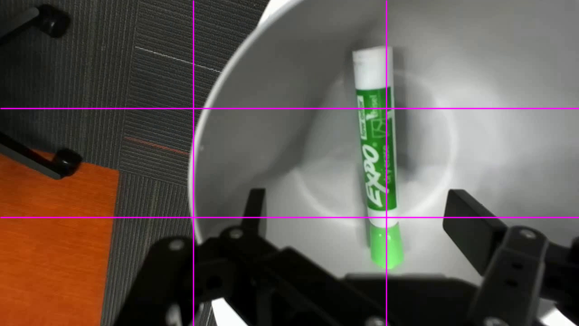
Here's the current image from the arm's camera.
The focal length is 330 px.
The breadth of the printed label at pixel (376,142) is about 1.5 cm.
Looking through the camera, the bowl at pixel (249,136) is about 15.5 cm away.
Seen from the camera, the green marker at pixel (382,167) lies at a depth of 16.6 cm.
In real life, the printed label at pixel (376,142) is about 6.3 cm long.
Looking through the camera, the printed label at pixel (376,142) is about 16.3 cm away.
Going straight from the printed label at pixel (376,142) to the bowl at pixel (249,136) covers 6.2 cm.
